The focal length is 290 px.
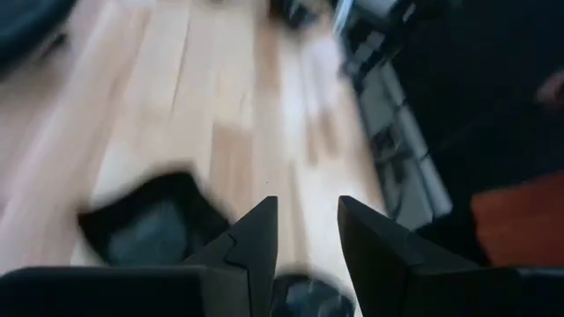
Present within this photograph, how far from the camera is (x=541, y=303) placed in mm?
36

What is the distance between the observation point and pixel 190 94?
0.312m

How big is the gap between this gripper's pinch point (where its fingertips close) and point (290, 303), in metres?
0.150

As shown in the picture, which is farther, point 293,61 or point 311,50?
point 311,50

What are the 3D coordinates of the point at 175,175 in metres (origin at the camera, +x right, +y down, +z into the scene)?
(-0.086, 0.011, 0.228)

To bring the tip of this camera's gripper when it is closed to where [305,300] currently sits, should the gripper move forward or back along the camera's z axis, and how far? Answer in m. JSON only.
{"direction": "forward", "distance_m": 0.124}

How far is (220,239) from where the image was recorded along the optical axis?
71 mm

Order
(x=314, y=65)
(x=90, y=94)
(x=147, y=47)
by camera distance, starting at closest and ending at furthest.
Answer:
(x=90, y=94), (x=147, y=47), (x=314, y=65)

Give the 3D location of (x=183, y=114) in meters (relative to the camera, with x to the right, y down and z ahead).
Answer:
(-0.104, -0.049, 0.295)

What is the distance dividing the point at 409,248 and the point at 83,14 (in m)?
0.372

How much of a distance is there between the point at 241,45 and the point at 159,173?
25.1cm

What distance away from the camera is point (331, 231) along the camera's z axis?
1.030ft

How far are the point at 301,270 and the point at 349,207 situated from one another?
197mm

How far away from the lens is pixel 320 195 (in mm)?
334

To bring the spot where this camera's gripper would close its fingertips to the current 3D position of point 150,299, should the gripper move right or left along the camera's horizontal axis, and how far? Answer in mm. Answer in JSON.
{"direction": "left", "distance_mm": 27}

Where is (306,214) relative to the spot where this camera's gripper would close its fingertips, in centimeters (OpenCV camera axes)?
(1.4, 3.8, 19.9)

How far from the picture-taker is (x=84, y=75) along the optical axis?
26.0cm

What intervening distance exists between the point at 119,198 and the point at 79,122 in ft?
0.275

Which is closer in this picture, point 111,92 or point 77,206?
point 77,206

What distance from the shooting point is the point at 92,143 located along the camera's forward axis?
0.234 metres

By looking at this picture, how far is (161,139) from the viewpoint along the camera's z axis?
0.267 m

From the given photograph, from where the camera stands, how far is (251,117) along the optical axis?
341 mm

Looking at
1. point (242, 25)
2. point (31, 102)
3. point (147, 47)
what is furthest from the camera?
point (242, 25)

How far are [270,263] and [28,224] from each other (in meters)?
0.194

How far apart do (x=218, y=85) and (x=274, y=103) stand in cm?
7.6

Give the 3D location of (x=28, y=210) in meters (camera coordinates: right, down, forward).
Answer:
(-0.172, 0.033, 0.191)
